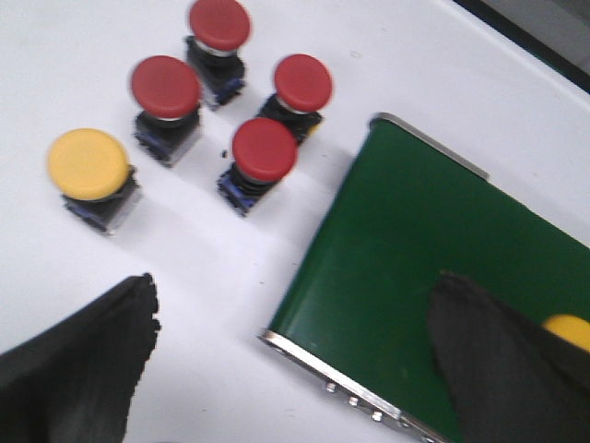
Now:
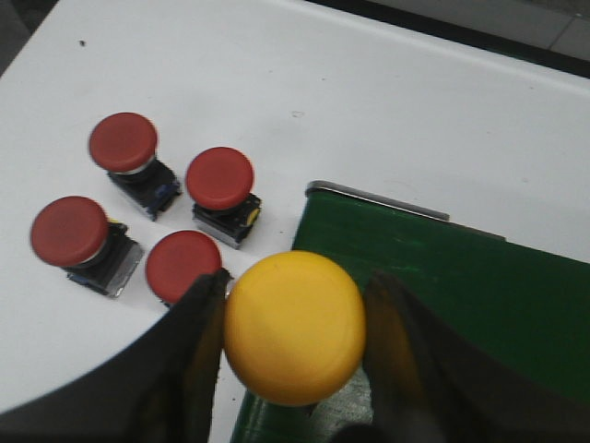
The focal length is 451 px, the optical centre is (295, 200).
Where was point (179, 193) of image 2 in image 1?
[239, 93]
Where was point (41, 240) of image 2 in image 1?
[141, 86]
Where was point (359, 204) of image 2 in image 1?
[420, 145]
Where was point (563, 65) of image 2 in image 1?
[585, 84]
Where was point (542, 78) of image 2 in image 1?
[566, 90]
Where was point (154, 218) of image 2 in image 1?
[214, 108]
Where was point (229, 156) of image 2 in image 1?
[315, 66]
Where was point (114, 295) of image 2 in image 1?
[165, 167]
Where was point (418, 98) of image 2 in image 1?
[462, 74]
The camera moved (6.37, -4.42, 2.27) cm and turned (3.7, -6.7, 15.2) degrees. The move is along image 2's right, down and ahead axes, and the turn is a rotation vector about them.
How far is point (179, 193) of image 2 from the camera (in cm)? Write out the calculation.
In image 1: (239, 93)
Lens distortion: small
Without the rotation = (239, 93) rotated by (-3.7, 6.7, -15.2) degrees = (270, 135)
Disparity in x = 270 - 179 = 91 px
Pixels from centre = 270 - 295 = -25 px
Depth = (focal length × move right - pixels from centre × move ahead) / disparity = (451 × 6.37 - (-25) × 2.27) / 91 = (2872.87 - (-56.75)) / 91 = 2929.62 / 91 = 32.2 cm
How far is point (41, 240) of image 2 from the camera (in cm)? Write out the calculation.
In image 1: (141, 86)
Lens distortion: small
Without the rotation = (141, 86) rotated by (-3.7, 6.7, -15.2) degrees = (179, 155)
Disparity in x = 179 - 41 = 138 px
Pixels from centre = 179 - 295 = -116 px
Depth = (focal length × move right - pixels from centre × move ahead) / disparity = (451 × 6.37 - (-116) × 2.27) / 138 = (2872.87 - (-263.32)) / 138 = 3136.19 / 138 = 22.7 cm
